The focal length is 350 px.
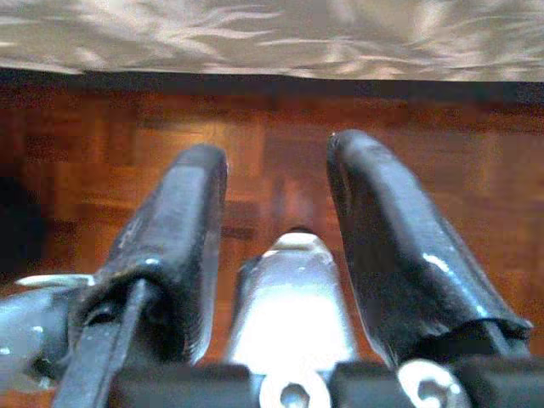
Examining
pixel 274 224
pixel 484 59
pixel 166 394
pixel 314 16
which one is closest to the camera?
pixel 166 394

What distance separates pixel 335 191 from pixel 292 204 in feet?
2.02

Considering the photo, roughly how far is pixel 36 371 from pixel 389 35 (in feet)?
1.59

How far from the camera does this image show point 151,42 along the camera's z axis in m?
0.42

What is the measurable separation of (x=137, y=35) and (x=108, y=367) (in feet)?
1.42

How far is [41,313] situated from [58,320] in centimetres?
1.5

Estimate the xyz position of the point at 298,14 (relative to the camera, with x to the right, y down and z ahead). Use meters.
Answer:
(0.032, -0.196, 0.351)

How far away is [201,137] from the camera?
711 millimetres

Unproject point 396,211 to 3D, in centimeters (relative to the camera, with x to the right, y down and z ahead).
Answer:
(2.3, 0.2, 6.2)

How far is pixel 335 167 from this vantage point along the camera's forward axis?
0.286ft

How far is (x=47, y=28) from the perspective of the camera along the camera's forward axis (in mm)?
403

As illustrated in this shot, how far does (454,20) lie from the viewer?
1.182 feet

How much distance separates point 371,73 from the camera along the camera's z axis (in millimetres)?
478

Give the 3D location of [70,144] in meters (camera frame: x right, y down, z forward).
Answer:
(-0.479, -0.140, 0.820)

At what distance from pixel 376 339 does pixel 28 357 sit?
0.32 metres

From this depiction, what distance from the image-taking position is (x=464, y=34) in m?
0.38

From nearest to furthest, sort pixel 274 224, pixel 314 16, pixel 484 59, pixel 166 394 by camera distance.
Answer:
pixel 166 394
pixel 314 16
pixel 484 59
pixel 274 224

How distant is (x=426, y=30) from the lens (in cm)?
37.5

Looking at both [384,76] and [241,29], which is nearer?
[241,29]

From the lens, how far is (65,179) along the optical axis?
0.83 m

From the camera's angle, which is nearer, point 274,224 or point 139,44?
point 139,44

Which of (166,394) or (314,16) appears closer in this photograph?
(166,394)

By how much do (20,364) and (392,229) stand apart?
0.33 m
